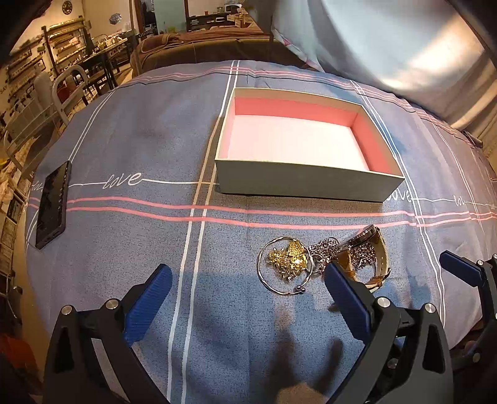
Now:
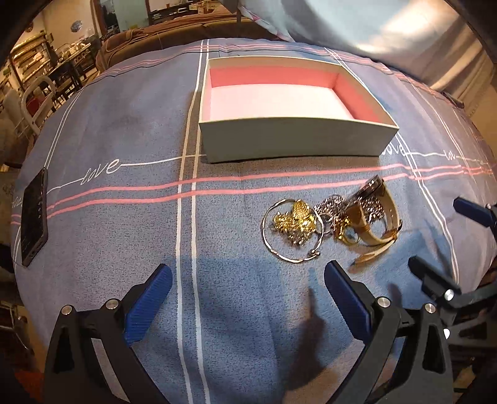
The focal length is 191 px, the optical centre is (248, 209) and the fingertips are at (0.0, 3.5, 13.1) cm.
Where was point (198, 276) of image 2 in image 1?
[196, 291]
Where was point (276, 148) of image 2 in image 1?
[283, 188]
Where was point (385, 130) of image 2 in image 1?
[390, 180]
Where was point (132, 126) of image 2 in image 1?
[157, 140]
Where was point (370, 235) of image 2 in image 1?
[354, 280]
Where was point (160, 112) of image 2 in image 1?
[184, 131]
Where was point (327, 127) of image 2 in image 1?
[333, 175]
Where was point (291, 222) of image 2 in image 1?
[284, 258]
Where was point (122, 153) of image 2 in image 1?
[145, 166]
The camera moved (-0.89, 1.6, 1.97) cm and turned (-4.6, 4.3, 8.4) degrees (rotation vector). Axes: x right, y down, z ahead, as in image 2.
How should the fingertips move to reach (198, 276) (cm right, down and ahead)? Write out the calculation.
In image 1: (196, 291)
Lens distortion: small
With the camera's turn undone = (196, 291) rotated by (4.6, -4.3, -8.4) degrees = (194, 283)
Disparity in y = 283 - 276 = 7 px, too small to triangulate
Depth ≈ 13.0 cm
Right of the camera ≈ -3.7 cm
Down from the camera ≈ 4.9 cm
From the fingertips = (right, down, depth) - fingertips = (-3.7, 4.9, 13.0) - (0.0, 3.5, 13.1) = (-3.7, 1.4, -0.1) cm
Between the fingers? maybe
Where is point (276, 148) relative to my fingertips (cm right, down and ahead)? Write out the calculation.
In image 1: (283, 188)
Lens distortion: too large to triangulate
Depth ≈ 16.4 cm
Right of the camera ≈ 2.5 cm
Down from the camera ≈ -5.5 cm
From the fingertips = (right, down, depth) - fingertips = (2.5, -5.5, 16.4) - (0.0, 3.5, 13.1) = (2.5, -9.0, 3.3) cm
Between the fingers? no
